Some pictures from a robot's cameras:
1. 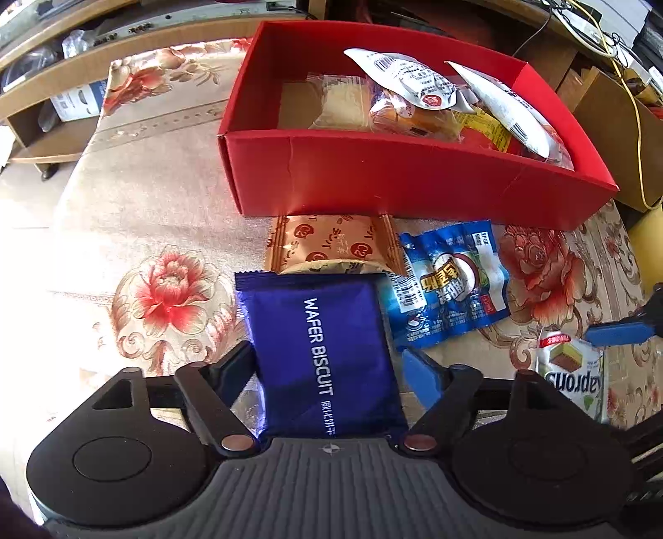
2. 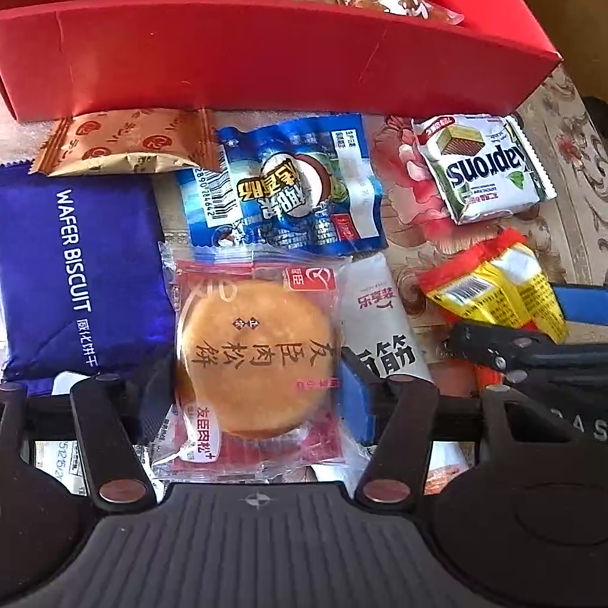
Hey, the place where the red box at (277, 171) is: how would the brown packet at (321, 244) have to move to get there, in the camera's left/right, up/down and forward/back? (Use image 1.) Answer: 2.3 cm to the left / 3.7 cm up / 1.5 cm back
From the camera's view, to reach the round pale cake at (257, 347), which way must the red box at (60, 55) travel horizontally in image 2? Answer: right
